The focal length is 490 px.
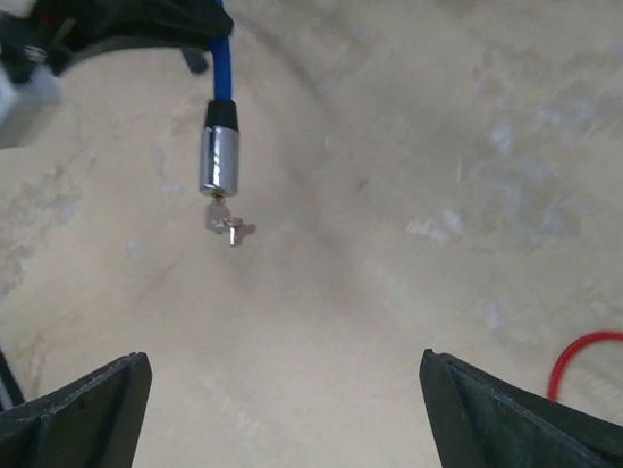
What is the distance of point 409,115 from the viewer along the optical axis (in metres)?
0.407

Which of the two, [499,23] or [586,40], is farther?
[499,23]

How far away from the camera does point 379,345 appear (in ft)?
1.177

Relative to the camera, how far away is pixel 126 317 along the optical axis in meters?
0.449

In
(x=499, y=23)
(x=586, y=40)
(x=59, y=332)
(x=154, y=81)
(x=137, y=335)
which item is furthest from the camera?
(x=154, y=81)

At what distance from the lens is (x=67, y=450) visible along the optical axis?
0.088m

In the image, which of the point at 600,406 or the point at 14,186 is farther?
the point at 14,186

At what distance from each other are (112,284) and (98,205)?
0.094 m

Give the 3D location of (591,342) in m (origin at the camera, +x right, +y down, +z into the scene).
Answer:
(0.176, 0.068, 0.312)

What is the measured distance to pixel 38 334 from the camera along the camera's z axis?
1.589 ft

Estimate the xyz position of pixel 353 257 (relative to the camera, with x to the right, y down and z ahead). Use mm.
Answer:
(32, 18, 387)

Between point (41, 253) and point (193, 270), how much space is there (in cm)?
20.2

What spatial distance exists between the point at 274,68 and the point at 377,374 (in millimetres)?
298

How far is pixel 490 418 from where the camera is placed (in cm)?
9.8

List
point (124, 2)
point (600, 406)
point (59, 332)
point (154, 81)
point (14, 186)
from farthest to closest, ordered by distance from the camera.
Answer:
point (14, 186) → point (154, 81) → point (59, 332) → point (600, 406) → point (124, 2)

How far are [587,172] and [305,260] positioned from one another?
21.2 cm

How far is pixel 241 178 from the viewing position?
0.449m

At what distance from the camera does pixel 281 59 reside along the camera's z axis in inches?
18.65

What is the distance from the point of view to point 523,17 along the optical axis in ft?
1.303

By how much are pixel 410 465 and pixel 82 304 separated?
33.9 centimetres

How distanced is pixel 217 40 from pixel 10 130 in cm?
15.9

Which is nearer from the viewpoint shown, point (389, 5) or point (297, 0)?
point (389, 5)

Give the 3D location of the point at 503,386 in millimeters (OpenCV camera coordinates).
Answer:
(42, 34, 109)
